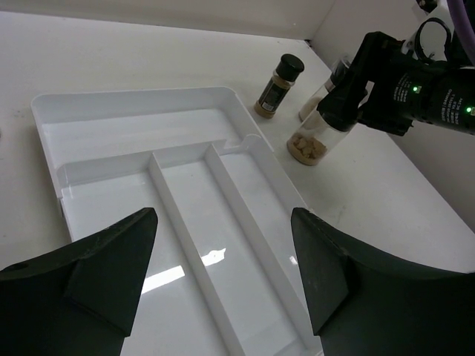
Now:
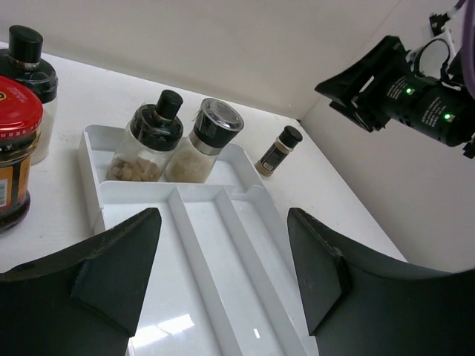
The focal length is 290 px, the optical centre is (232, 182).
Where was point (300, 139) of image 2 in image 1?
[302, 69]
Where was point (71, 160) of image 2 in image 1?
[30, 140]
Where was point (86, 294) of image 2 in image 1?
on the gripper
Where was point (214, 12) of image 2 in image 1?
out of view
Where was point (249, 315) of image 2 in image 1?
[249, 284]
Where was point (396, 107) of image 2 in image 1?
moved
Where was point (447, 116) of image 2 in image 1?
moved
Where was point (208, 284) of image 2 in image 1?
[196, 260]
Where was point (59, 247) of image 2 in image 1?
[27, 244]
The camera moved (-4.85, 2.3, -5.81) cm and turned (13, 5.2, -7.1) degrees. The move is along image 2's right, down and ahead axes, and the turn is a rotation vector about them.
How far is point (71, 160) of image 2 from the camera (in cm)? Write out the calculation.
Match in image 1: (30, 140)
Lens distortion: small
With the camera's turn undone = (30, 140) rotated by (-13, -5.2, 7.1) degrees = (-5, 178)
Parallax in x = -5 - 71 = -76 px
Pixels from centre = -5 - 232 = -237 px
Depth = (focal length · move right - pixels from centre · move ahead) / parallax = (290 · (-4.85) - (-237) · (-5.81)) / (-76) = (-1406.5 - 1376.97) / (-76) = -2783.47 / (-76) = 36.6 cm
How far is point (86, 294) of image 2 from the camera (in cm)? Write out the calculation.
Match in image 1: it moves with the camera, so can't triangulate
Depth ≈ 7.7 cm
